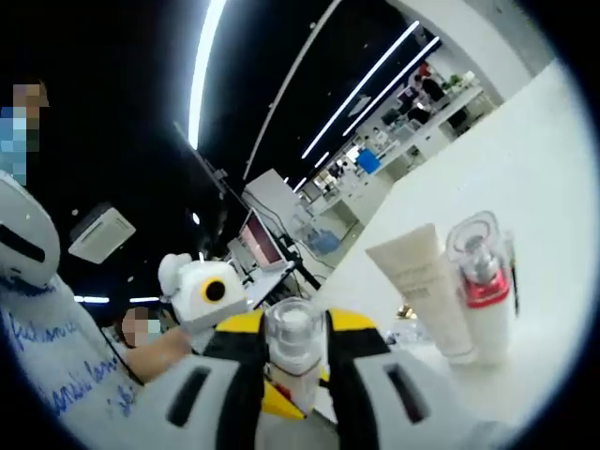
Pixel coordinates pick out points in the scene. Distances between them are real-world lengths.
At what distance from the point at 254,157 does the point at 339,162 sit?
254.8cm

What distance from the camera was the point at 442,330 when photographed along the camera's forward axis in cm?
11.0

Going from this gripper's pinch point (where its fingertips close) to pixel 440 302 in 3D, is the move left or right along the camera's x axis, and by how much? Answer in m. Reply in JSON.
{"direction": "right", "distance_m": 0.091}

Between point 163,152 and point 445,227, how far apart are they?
2850 millimetres

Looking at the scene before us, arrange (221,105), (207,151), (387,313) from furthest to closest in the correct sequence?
1. (207,151)
2. (221,105)
3. (387,313)

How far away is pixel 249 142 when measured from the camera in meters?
3.541

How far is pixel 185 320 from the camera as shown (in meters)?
0.146

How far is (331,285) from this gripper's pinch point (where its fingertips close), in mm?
517

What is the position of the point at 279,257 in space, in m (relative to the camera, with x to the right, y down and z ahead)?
(-0.058, 0.119, 0.687)

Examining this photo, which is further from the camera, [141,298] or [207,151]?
[141,298]

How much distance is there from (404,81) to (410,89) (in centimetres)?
94.0

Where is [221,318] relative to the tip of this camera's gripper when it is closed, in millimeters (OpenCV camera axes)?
(-88, 42, 47)

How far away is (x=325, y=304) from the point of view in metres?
0.525

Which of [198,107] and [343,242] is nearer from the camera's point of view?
[198,107]

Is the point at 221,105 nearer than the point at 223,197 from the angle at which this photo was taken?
No

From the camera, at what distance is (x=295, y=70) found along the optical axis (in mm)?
2387

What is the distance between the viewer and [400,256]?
11.6 cm

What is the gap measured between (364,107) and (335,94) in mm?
1620

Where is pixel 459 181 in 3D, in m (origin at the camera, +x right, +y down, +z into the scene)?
(0.488, -0.126, 0.425)

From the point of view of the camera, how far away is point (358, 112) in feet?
16.207

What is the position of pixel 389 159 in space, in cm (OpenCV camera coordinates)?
(128.2, -87.7, 238.8)

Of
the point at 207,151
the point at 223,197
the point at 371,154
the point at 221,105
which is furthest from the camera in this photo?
the point at 207,151

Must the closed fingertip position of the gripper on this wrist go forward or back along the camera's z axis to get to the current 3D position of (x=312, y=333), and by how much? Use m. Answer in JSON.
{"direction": "back", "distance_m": 0.028}

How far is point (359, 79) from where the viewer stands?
3442mm

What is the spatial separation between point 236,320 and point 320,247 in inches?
146.42

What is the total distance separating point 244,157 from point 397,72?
15.357ft

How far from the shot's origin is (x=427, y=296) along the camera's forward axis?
110 mm
